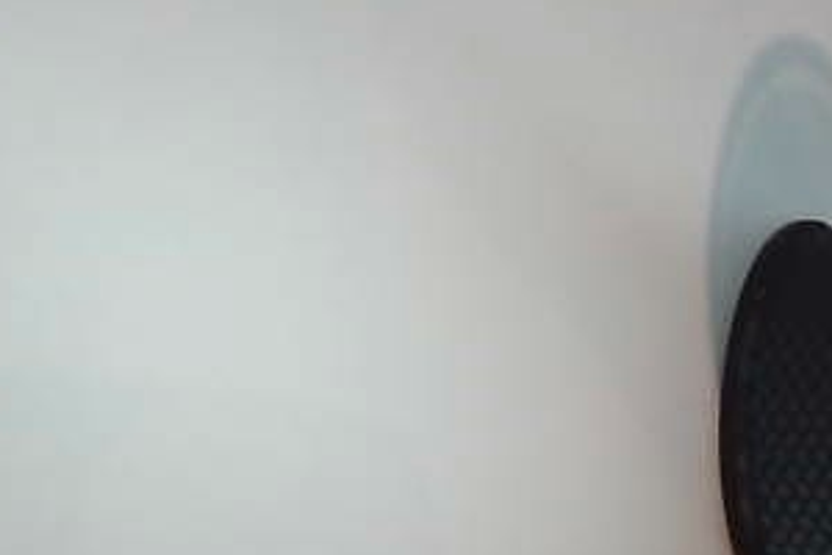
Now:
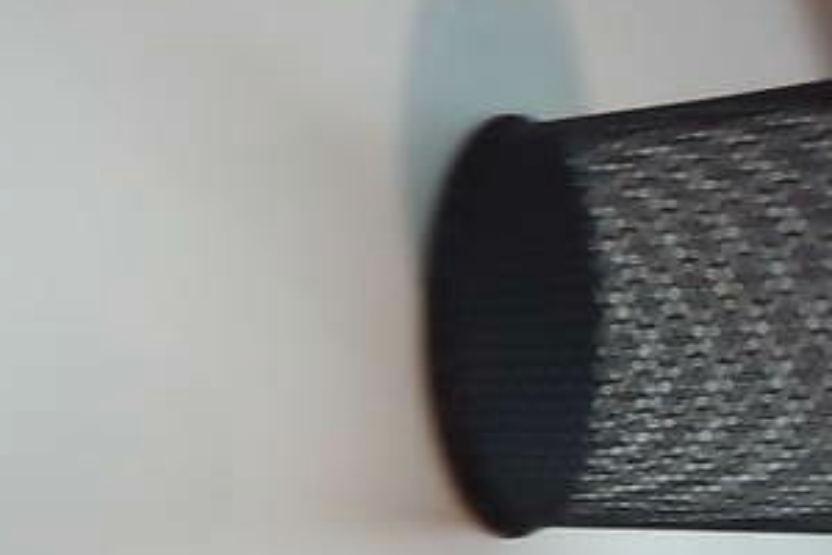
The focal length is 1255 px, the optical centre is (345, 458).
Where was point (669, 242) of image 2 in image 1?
out of view
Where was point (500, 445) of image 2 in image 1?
[790, 547]
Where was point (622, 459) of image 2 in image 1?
out of view
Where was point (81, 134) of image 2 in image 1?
[439, 233]
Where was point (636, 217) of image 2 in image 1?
out of view
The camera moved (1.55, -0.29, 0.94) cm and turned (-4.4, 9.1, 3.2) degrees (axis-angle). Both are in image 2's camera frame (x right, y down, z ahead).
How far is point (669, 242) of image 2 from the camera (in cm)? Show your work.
Same point in image 1: out of view, so can't triangulate
Depth ≈ 22.3 cm
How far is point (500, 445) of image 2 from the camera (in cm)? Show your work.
Same point in image 1: (790, 547)
Lens distortion: small
Corrected for the turn = (790, 547) rotated by (4.4, -9.1, -3.2) degrees = (577, 430)
Parallax in x = 577 - 500 = 77 px
Pixels from centre = 577 - 345 = 232 px
Depth = (focal length × move right - pixels from centre × move ahead) / parallax = (1255 × 1.55 - 232 × 0.94) / 77 = (1945.25 - 218.08) / 77 = 1727.17 / 77 = 22.4 cm
